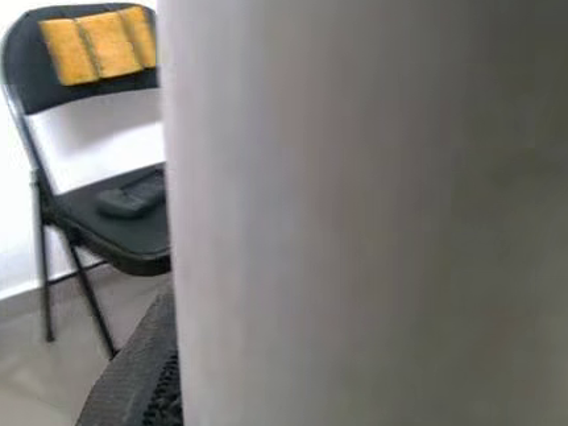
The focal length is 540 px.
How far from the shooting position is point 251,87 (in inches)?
1.91

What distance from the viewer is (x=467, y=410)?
0.052 metres

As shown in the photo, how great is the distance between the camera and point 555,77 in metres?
0.042

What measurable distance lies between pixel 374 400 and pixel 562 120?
0.031 meters

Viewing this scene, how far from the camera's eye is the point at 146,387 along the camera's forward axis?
67 mm

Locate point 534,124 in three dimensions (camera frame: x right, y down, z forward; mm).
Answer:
(20, -7, 43)

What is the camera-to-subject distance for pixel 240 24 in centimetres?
4.8

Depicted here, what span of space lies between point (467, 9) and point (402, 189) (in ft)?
0.049

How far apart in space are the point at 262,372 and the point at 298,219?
0.018 meters

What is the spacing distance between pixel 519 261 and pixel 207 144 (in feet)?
0.104

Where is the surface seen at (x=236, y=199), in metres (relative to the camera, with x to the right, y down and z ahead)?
(-0.005, -0.001, 0.052)

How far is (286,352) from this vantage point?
0.053 meters

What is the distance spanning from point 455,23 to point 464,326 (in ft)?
0.087

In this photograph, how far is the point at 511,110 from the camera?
0.043 metres

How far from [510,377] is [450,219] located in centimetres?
1.8

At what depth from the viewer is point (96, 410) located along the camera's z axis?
0.067 metres

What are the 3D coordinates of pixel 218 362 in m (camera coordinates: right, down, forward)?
(-0.007, 0.017, 0.059)

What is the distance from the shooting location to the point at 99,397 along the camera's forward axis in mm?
70
